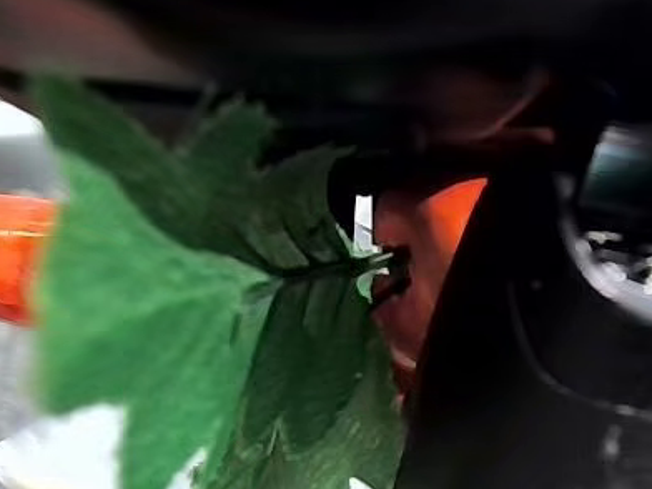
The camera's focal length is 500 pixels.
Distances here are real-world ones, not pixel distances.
Operator: Please give distance of point [193, 313] from point [612, 474]. Roughly is fine.
Robot: Between point [193, 313] and point [612, 474], the distance is 5 cm.
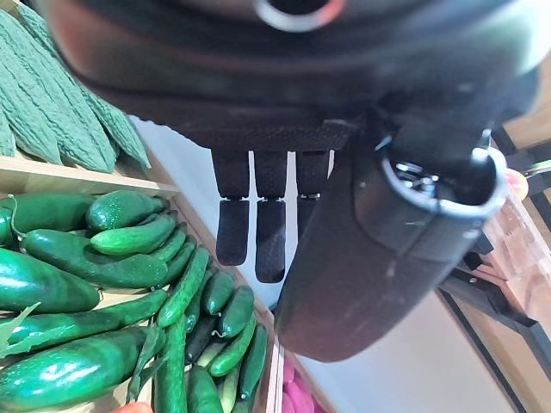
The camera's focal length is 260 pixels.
Operator: Please give distance of point [199, 317] from point [55, 240]. Roughly is fine.
Robot: Between point [199, 317] and point [55, 240], the distance is 22 cm.
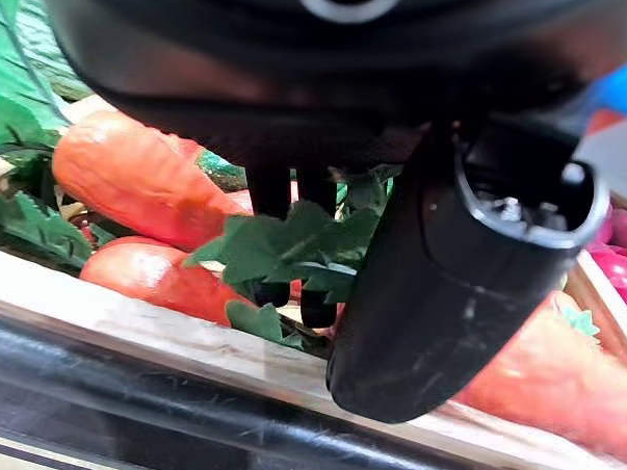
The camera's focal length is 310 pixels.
Operator: Please give distance of point [43, 442] from point [336, 130]. Roughly is fine.
Robot: Between point [43, 442] and point [336, 130], the distance is 14 cm.
